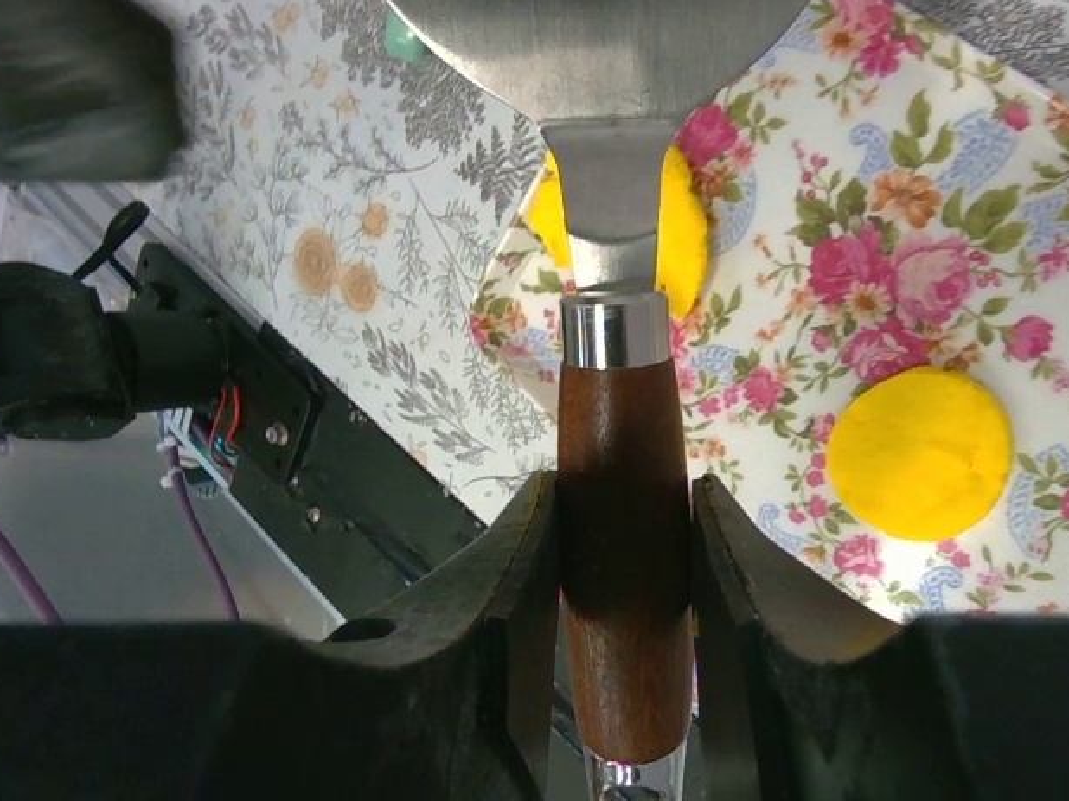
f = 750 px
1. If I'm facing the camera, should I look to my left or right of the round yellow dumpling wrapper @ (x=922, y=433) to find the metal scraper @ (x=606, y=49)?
Right.
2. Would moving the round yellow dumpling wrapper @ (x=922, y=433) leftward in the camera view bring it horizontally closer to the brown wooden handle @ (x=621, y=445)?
Yes.
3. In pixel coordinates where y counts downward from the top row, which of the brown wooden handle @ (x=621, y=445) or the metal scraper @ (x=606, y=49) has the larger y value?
The brown wooden handle.
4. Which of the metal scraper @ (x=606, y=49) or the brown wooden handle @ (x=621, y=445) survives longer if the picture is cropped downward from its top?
The brown wooden handle.
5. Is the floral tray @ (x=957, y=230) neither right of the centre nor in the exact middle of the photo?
No.
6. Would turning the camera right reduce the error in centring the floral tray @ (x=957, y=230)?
Yes.
